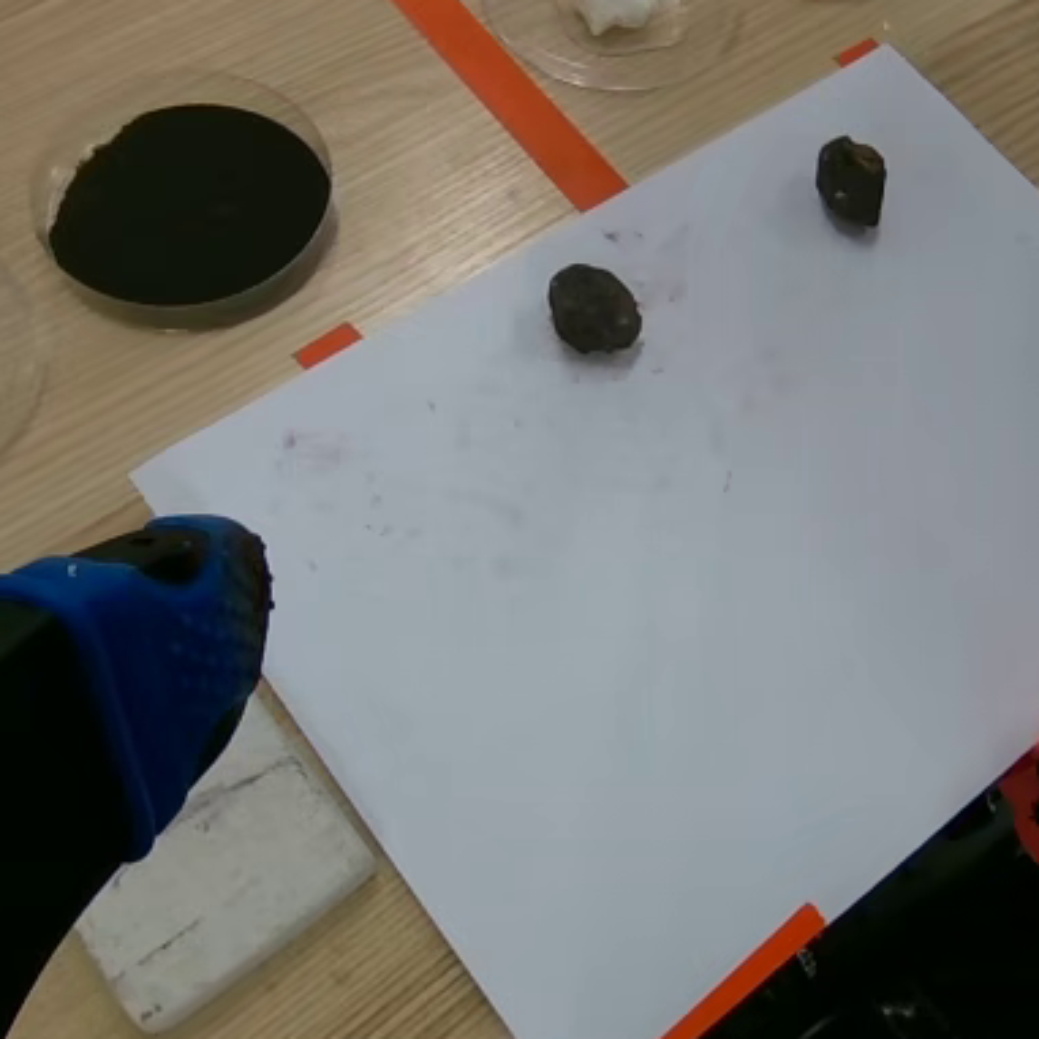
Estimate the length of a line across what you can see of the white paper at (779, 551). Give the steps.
Physical size ≈ 21.0 cm
Edge pixels: (555, 230), (958, 807)
Size in the image = √((958 - 555)² + (807 - 230)²) = 704 px
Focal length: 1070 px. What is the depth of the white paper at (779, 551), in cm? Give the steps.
Depth = focal length · physical size / size in the image = 1070 · 21.0 / 704 = 31.9 cm
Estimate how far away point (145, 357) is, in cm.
30.9
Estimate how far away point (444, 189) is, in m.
0.341
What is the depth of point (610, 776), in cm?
27.7
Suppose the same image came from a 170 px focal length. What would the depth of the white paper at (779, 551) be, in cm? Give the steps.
Depth = focal length · physical size / size in the image = 170 · 21.0 / 704 = 5.1 cm
